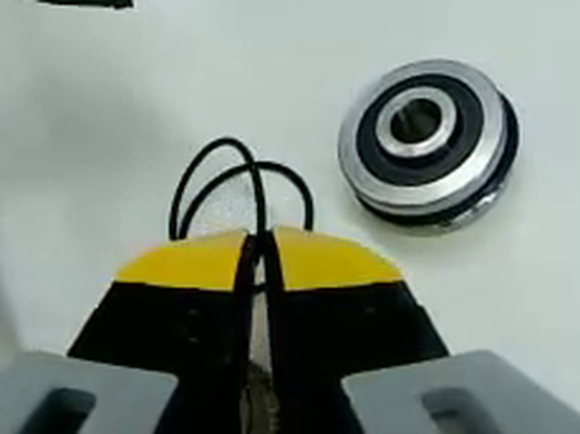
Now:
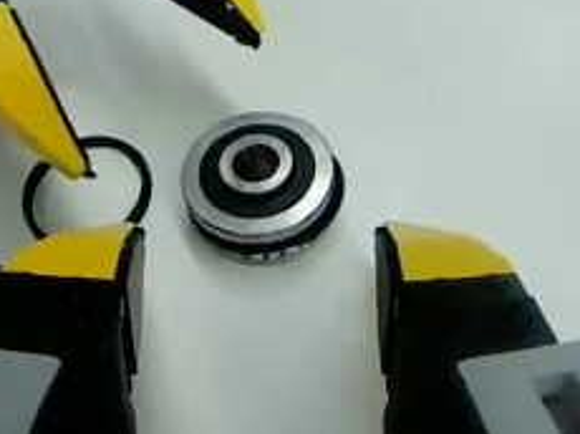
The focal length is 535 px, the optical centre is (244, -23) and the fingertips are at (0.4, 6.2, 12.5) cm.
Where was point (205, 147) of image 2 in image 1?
[357, 122]
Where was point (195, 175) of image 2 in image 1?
[353, 154]
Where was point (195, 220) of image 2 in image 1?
[365, 202]
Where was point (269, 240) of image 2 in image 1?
[453, 201]
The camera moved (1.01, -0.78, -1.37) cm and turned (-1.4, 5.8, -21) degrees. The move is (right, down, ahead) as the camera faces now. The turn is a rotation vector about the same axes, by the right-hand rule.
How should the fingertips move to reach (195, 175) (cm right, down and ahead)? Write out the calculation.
In image 1: (353, 154)
Lens distortion: too large to triangulate
Estimated depth: about 13.8 cm
Right of the camera: about -1.3 cm
Down from the camera: about 5.4 cm
Offset = (right, down, depth) - fingertips = (-1.3, 5.4, 13.8) - (0.4, 6.2, 12.5) = (-1.7, -0.8, 1.3) cm
Is that point where the fingertips would close? maybe
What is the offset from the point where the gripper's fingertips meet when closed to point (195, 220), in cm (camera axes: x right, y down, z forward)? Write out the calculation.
In image 1: (365, 202)
Lens distortion: too large to triangulate
Estimated depth: about 13.4 cm
Right of the camera: about -1.3 cm
Down from the camera: about 6.6 cm
Offset = (right, down, depth) - fingertips = (-1.3, 6.6, 13.4) - (0.4, 6.2, 12.5) = (-1.7, 0.4, 0.9) cm
Is that point where the fingertips would close? maybe
